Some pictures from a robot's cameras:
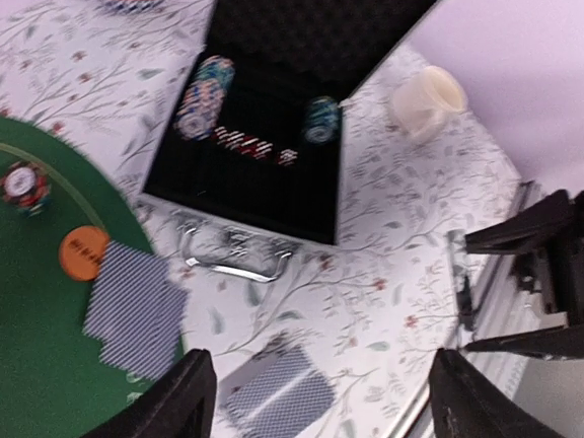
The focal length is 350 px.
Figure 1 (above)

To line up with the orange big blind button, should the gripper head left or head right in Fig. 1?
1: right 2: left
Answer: 2
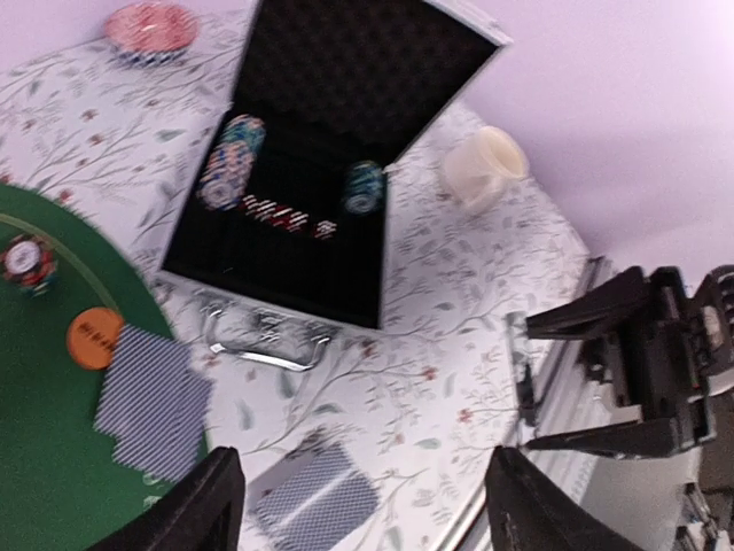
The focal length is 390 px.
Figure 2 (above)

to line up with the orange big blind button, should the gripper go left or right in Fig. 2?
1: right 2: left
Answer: 2
